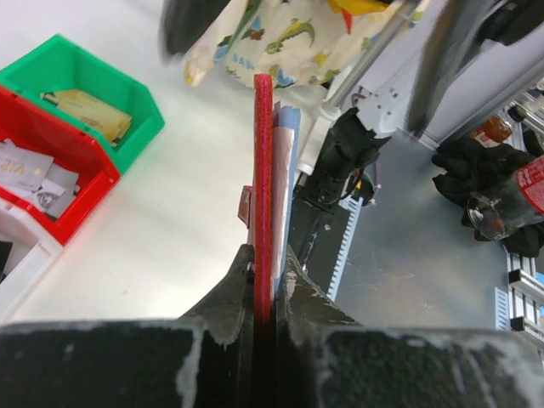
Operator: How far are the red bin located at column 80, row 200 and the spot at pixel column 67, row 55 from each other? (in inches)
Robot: Somewhere around 8.8 inches.
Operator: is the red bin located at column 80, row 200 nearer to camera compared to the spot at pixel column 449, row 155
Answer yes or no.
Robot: yes
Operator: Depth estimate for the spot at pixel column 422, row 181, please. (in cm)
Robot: Depth: 82.5 centimetres.
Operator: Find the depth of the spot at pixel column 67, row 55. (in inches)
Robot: About 20.3 inches from the camera.
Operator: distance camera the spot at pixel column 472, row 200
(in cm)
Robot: 79.7 centimetres.
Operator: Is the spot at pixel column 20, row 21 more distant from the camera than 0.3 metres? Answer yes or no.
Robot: yes
